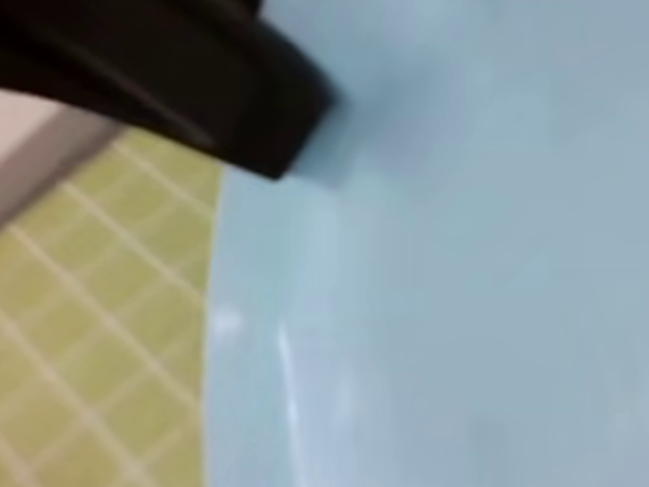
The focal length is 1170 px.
Checking: how far is the point at (14, 393) from my camera right now? Give it in meters. 0.628 meters
Which sits in front relative to the camera, the point at (190, 319) or the point at (2, 99)? the point at (190, 319)
Guess how far the point at (28, 420) is from the lens. Give it in meters. 0.611 meters
